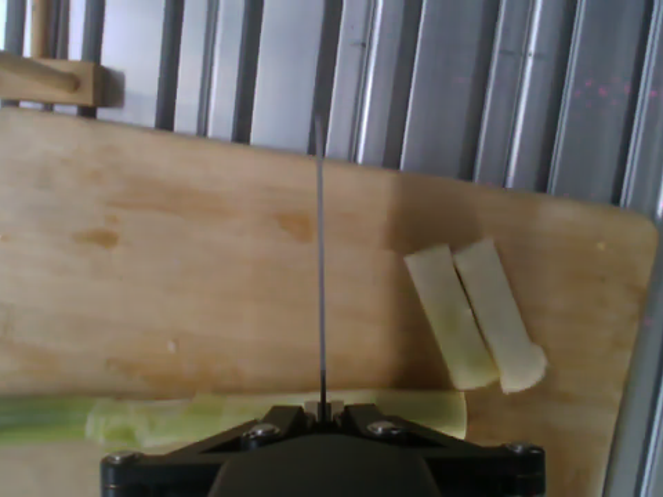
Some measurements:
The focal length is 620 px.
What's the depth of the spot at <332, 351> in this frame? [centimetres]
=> 32.0 centimetres
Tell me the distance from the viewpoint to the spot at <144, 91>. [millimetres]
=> 315 millimetres
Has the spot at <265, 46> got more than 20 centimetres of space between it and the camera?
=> yes
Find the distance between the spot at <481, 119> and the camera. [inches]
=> 12.4 inches
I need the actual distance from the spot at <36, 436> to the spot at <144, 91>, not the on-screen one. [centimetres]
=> 18.1 centimetres
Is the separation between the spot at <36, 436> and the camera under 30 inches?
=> yes
